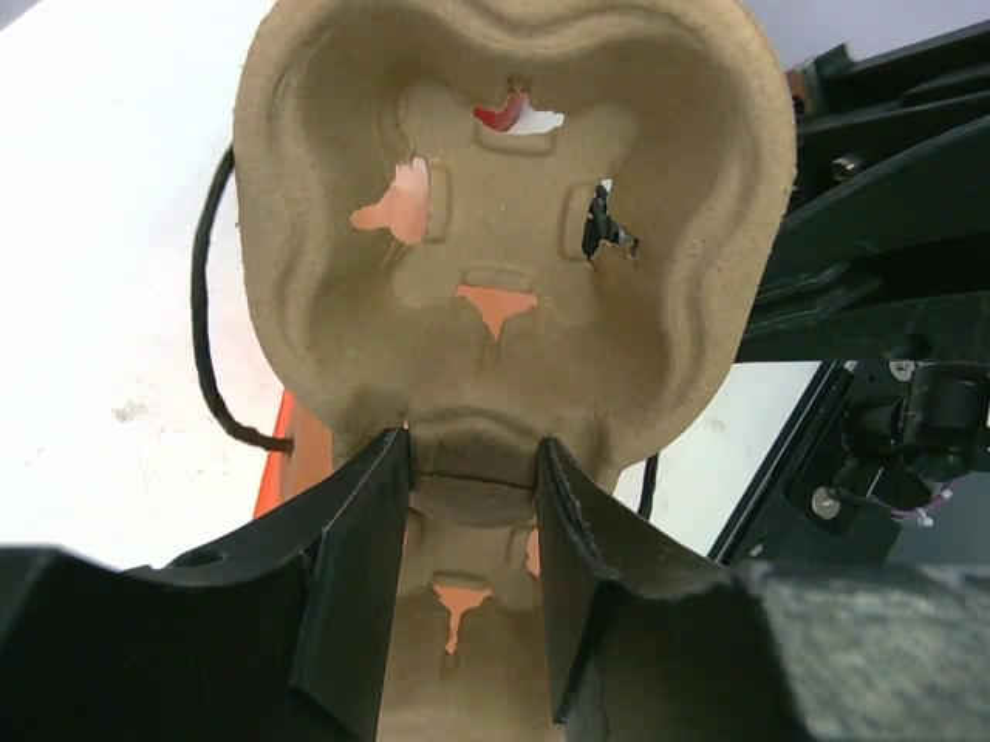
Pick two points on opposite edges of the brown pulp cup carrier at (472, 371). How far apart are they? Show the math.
Actual size ≈ 9.9 cm
Opposite edges: (276, 371), (726, 371)
Size in the image = 726 − 276 = 450 px
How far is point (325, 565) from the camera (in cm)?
7.8
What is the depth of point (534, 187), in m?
0.146
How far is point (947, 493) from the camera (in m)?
0.591
